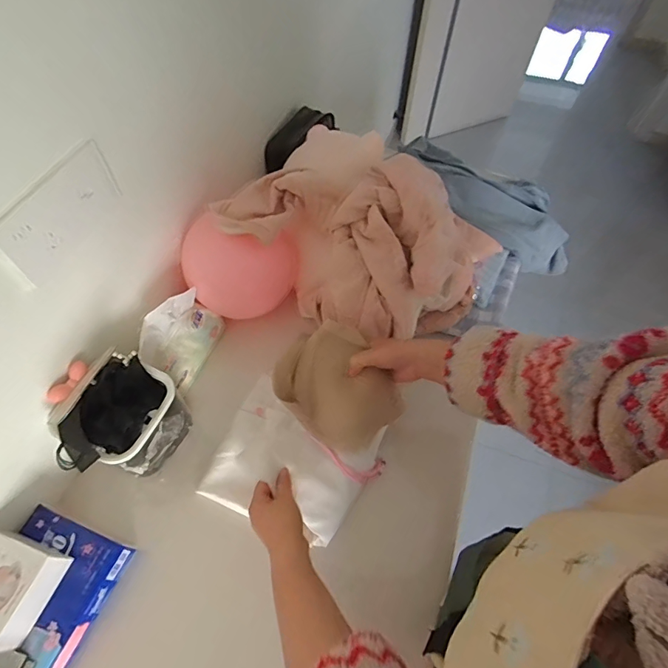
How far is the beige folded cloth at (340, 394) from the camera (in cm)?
62.2
